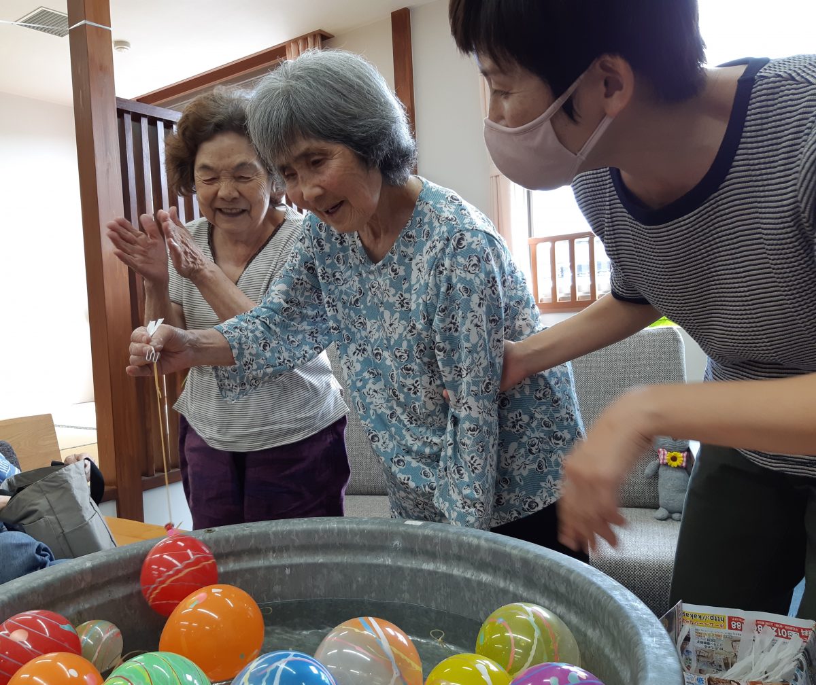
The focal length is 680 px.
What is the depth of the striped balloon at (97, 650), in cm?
83.7
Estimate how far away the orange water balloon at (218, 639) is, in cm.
79.9
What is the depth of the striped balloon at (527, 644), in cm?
74.2
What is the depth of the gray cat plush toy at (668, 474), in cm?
209.0
